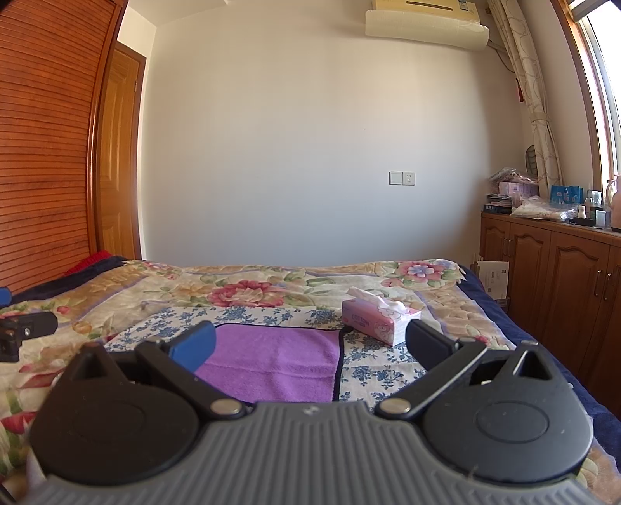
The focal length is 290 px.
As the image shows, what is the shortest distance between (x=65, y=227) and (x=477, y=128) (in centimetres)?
236.0

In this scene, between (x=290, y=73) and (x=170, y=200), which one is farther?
(x=170, y=200)

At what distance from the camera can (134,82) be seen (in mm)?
1630

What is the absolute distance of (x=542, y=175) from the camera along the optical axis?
1.241 m

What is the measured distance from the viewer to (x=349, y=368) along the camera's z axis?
1.461ft

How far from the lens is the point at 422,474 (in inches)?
1.41

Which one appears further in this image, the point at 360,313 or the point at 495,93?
the point at 495,93

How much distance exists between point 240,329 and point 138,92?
85.42 inches

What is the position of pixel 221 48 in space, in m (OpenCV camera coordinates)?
(-0.669, -1.518, 1.647)

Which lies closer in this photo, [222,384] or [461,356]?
[461,356]

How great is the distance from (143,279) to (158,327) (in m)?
0.444

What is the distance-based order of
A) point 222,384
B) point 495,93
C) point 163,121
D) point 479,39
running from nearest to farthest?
1. point 222,384
2. point 479,39
3. point 495,93
4. point 163,121

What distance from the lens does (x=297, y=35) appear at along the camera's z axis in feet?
5.205

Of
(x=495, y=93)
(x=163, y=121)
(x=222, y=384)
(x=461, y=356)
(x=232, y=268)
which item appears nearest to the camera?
(x=461, y=356)

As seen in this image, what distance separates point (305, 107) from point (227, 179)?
0.709m

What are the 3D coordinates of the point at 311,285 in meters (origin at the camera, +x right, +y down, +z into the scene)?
(0.000, 0.107, 0.997)

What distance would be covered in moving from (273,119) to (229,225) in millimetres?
777

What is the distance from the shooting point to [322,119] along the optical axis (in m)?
1.711

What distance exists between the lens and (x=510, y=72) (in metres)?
1.450

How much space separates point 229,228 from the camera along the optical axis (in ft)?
6.272

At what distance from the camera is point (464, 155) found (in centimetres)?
166.0

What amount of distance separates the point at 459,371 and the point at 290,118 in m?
1.906

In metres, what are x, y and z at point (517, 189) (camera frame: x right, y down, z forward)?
(1.235, -0.390, 1.377)
